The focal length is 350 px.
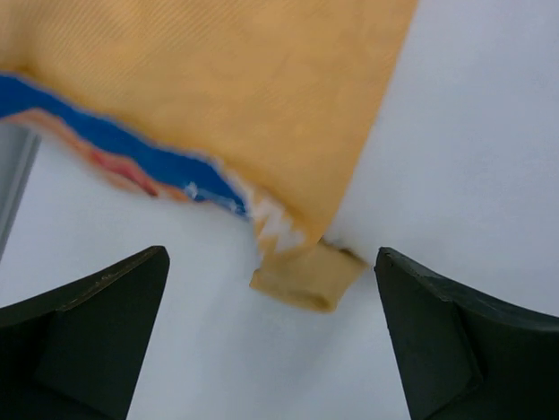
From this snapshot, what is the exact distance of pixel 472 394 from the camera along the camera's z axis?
0.240ft

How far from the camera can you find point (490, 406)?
7.0 cm

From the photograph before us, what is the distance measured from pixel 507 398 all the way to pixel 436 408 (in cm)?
3.1

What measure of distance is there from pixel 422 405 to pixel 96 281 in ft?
0.337

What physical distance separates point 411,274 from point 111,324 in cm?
9.2

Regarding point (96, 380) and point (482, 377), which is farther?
point (96, 380)

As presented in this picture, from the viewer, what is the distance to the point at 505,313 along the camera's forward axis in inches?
2.96

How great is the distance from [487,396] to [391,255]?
0.213ft

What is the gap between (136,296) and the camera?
0.396 ft

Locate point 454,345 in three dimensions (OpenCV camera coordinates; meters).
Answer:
(0.041, 0.032, 0.080)

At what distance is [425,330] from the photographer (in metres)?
0.097

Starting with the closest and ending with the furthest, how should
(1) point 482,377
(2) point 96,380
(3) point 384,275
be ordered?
(1) point 482,377
(2) point 96,380
(3) point 384,275

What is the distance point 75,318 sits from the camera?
8.6cm

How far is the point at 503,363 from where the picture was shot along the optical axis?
0.063 metres

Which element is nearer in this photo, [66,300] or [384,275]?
[66,300]

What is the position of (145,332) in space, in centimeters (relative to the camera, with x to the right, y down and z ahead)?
(-5.0, 4.5, 12.9)

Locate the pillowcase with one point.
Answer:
[219,102]

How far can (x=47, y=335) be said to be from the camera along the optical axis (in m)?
0.076
